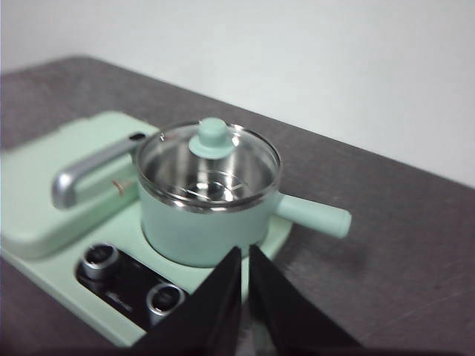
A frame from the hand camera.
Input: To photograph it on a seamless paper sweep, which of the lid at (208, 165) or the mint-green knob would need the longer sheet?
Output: the lid
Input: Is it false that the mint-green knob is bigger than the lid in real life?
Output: yes
